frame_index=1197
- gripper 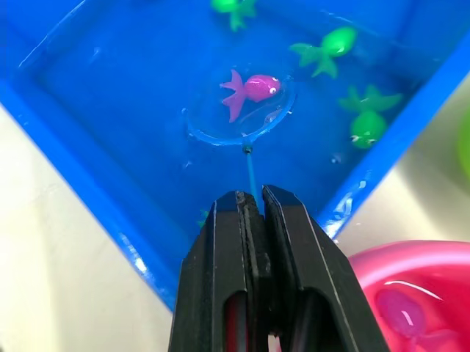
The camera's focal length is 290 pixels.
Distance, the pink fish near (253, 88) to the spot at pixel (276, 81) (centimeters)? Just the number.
1.4
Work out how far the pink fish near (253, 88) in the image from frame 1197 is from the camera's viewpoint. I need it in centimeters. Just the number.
17.7
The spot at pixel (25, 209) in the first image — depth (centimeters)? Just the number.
22.6
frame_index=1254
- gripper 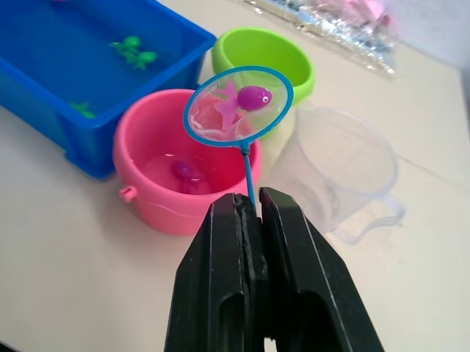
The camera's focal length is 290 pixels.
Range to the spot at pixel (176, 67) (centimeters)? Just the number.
27.7
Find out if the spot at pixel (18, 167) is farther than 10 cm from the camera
Yes
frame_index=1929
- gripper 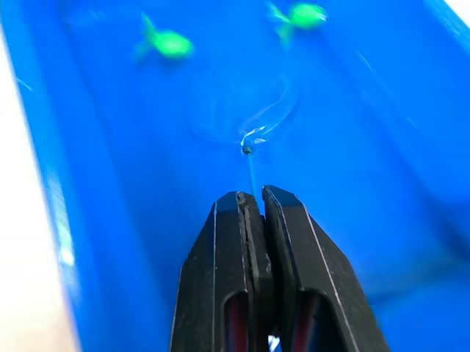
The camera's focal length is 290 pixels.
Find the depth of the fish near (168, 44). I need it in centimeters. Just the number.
17.4
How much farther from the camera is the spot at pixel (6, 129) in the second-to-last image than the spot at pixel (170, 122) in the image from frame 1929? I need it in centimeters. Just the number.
10.8
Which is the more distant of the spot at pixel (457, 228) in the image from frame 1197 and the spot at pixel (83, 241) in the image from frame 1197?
spot at pixel (83, 241) in the image from frame 1197
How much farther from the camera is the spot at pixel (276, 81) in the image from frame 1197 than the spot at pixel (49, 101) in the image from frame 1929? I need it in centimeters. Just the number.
5.2
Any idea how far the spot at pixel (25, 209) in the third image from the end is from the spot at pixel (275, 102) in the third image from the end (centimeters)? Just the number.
21.1
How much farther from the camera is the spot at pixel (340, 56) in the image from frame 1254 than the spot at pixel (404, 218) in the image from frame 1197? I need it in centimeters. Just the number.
36.5
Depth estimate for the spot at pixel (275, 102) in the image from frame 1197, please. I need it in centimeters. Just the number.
17.3
